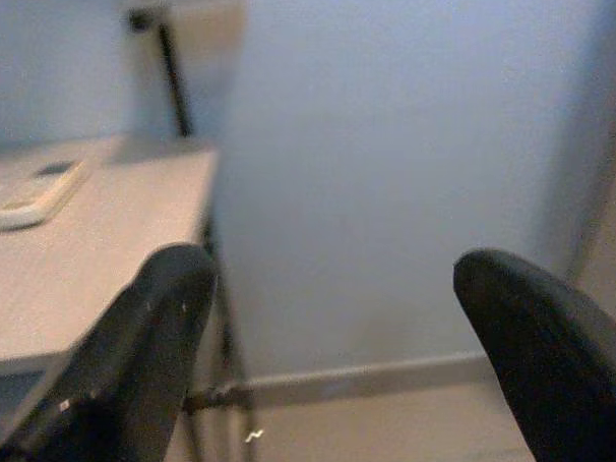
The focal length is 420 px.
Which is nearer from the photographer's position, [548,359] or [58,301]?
[548,359]

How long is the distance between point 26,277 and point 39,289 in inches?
0.98

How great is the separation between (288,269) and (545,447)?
722 mm

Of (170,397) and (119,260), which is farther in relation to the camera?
(119,260)

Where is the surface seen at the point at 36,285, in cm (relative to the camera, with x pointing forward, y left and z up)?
(31.3, 20.5, -4.1)

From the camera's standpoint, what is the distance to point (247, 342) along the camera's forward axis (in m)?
0.862

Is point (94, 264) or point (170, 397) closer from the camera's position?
point (170, 397)

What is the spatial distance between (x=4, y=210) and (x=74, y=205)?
0.202 feet

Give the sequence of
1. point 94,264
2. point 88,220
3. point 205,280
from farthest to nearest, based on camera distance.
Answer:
point 88,220 → point 94,264 → point 205,280

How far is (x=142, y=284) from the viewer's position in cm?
7.6

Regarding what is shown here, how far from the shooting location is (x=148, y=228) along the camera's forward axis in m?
0.376

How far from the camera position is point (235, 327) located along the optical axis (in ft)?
2.758

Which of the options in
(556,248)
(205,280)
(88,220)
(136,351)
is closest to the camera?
(136,351)

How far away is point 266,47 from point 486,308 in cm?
57.3

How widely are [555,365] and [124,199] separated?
1.418 feet

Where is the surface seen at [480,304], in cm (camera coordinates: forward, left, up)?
(9.1, -3.8, -1.6)

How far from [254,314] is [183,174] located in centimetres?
41.9

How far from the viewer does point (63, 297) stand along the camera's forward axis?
0.296 meters

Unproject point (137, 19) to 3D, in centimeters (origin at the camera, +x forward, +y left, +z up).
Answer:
(43.3, 17.7, 21.9)

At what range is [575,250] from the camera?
0.818 m

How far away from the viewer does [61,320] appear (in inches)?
10.86

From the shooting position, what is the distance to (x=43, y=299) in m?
0.296

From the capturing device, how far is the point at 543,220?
807mm
